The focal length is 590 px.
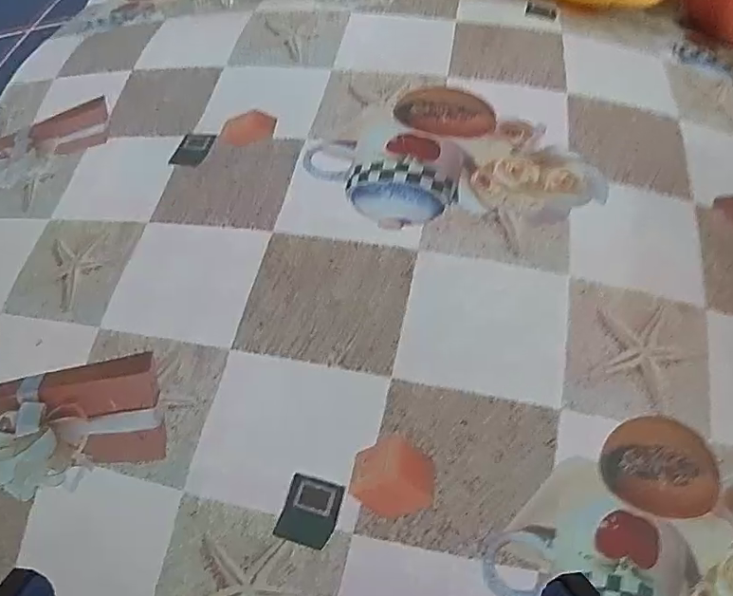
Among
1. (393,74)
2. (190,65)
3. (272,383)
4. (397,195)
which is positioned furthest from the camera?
(190,65)

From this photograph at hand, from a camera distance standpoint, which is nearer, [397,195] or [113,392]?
[113,392]

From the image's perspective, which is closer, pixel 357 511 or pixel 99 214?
pixel 357 511

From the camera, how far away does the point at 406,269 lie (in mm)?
247

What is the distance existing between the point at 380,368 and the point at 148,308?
10.7 cm

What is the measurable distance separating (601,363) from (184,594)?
0.182 m

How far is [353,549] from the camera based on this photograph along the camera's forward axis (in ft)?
0.612

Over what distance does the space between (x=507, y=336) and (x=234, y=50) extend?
248mm

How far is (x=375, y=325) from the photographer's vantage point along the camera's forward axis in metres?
0.234

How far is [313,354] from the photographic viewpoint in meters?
0.228

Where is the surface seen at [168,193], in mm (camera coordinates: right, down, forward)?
(-99, -56, 283)

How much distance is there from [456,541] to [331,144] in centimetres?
19.7

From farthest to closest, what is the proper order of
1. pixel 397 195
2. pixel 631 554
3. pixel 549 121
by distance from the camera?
1. pixel 549 121
2. pixel 397 195
3. pixel 631 554

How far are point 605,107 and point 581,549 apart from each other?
23.0 centimetres

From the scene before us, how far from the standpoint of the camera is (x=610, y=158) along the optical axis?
0.901 feet

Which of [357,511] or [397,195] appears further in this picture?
[397,195]

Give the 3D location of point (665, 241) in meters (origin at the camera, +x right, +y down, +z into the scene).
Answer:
(0.140, -0.031, 0.247)

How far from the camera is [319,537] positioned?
18.9 cm

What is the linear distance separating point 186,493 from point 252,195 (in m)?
0.145

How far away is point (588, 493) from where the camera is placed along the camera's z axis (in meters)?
0.192

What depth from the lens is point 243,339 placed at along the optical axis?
0.769 feet

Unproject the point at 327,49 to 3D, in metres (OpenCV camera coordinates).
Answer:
(-0.019, -0.152, 0.333)

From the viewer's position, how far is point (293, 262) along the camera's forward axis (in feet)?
0.830
